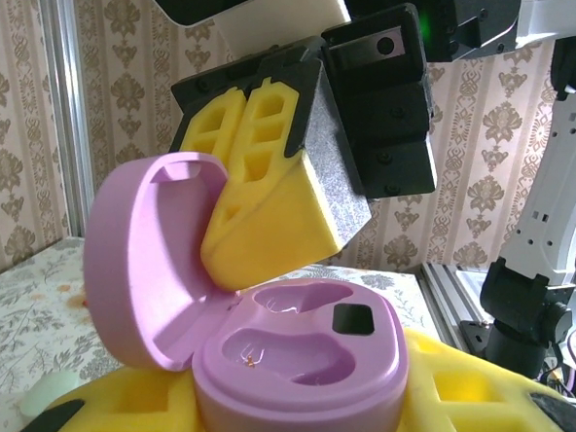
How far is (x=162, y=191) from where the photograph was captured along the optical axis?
3.08 inches

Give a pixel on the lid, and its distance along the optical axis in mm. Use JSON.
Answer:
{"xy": [150, 253], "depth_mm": 72}

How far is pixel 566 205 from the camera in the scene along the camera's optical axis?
373 millimetres

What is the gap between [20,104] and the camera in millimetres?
659

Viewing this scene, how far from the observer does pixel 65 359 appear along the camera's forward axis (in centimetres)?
45.6

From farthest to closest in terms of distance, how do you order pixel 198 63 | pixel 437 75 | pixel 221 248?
pixel 198 63, pixel 437 75, pixel 221 248

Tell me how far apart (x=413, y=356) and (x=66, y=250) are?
798 millimetres

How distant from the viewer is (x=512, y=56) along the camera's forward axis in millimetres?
635

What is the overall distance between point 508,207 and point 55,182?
89.0 cm

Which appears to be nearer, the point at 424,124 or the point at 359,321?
the point at 359,321

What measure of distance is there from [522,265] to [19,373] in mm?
576

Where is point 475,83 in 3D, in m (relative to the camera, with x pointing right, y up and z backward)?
(0.330, 0.234, -0.655)

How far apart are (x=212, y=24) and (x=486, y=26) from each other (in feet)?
1.932

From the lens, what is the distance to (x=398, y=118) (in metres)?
0.137

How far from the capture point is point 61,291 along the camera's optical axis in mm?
595

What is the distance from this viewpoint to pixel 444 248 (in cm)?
75.6

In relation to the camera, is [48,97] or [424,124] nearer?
[424,124]

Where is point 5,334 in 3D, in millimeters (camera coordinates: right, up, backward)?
(-365, -153, -494)
